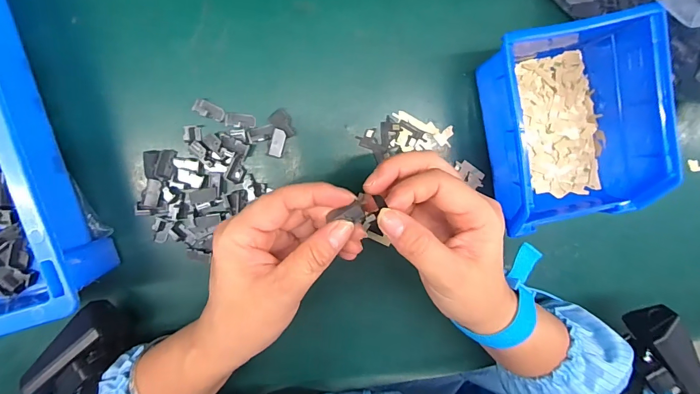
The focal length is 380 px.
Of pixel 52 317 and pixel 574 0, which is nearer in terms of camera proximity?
pixel 52 317

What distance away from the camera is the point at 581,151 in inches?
12.35

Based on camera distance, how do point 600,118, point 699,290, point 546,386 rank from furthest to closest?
point 699,290 > point 600,118 > point 546,386

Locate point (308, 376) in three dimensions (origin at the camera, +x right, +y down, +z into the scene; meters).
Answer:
(-0.035, 0.152, 0.324)

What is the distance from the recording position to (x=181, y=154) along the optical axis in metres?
0.29

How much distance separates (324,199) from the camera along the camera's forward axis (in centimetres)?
21.6

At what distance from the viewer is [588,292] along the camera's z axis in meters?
0.34

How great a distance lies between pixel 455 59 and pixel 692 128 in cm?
21.6

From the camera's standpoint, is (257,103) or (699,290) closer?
(257,103)

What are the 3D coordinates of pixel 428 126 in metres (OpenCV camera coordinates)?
(0.063, -0.057, 0.306)

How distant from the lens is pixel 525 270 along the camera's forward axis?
278 mm

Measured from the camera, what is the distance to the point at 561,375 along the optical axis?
26.6 centimetres

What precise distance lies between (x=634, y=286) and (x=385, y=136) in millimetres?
260

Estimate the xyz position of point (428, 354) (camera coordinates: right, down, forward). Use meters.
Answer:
(0.067, 0.134, 0.326)

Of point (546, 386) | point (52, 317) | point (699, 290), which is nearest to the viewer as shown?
point (52, 317)

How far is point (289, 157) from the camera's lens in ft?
0.99

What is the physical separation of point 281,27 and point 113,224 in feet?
0.66

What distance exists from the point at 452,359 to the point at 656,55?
267 millimetres

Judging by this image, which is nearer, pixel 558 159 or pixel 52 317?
pixel 52 317

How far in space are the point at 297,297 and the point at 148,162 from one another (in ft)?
0.55

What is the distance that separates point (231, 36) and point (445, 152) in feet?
0.62

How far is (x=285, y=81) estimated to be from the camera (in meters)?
0.30

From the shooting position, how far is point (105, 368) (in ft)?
0.86
